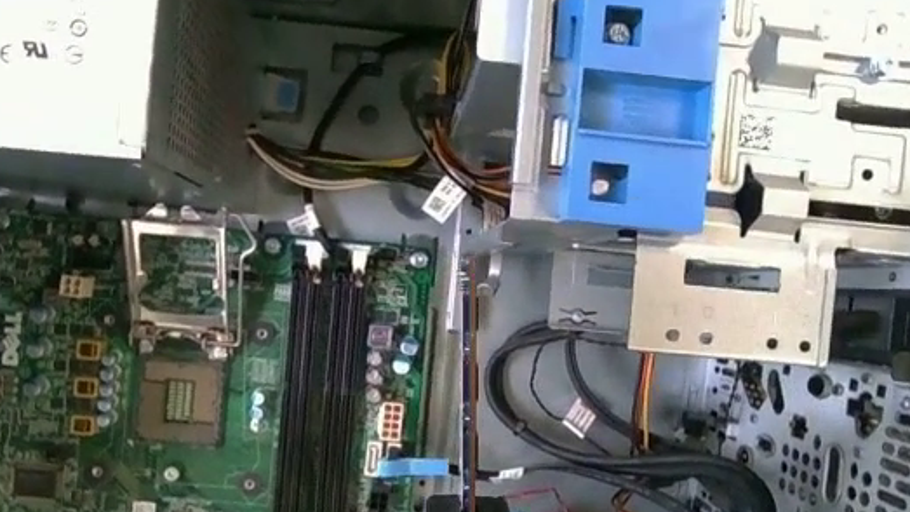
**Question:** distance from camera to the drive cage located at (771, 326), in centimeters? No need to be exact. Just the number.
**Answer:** 20

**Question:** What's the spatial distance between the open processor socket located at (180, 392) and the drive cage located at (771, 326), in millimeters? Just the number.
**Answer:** 263

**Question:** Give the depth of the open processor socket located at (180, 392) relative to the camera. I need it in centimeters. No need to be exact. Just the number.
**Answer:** 34

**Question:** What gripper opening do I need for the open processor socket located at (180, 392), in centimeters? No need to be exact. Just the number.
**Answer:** 4

